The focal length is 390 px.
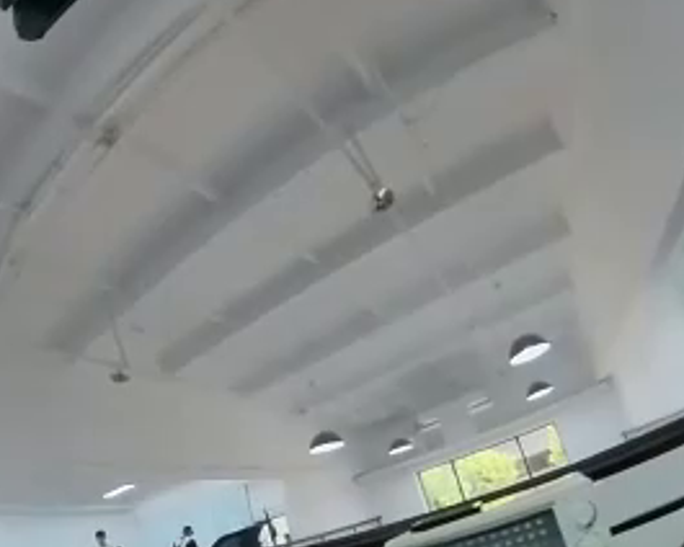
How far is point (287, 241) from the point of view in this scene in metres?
4.011

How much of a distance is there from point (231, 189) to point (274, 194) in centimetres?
39.3

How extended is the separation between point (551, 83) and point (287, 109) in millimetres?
2225

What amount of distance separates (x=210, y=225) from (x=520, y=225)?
3478 millimetres

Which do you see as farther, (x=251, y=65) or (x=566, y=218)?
(x=566, y=218)

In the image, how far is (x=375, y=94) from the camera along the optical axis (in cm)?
287.0

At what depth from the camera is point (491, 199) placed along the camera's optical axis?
407.6 centimetres

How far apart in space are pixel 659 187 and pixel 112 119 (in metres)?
3.516

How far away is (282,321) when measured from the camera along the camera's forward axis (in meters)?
4.910

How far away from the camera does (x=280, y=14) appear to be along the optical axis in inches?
90.68

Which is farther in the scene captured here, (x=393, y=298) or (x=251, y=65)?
(x=393, y=298)

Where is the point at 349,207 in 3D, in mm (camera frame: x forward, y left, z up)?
(3883, -73, 646)

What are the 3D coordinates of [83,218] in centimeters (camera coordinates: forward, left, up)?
(295.6, 209.5, 53.2)

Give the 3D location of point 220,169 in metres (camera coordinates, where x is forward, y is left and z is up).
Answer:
(3.120, 0.960, 0.853)

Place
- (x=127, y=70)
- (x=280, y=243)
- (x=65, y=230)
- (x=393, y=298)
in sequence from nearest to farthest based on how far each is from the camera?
(x=127, y=70), (x=65, y=230), (x=280, y=243), (x=393, y=298)

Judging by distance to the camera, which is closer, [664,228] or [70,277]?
[664,228]

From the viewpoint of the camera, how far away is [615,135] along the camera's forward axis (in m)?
2.516

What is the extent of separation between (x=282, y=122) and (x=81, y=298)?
2623mm

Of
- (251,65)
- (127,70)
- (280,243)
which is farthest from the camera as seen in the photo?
(280,243)

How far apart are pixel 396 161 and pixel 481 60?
1135 mm

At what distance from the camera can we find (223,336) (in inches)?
182.17

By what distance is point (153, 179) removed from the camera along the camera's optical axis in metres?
2.960

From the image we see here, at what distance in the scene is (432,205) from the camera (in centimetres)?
390.9
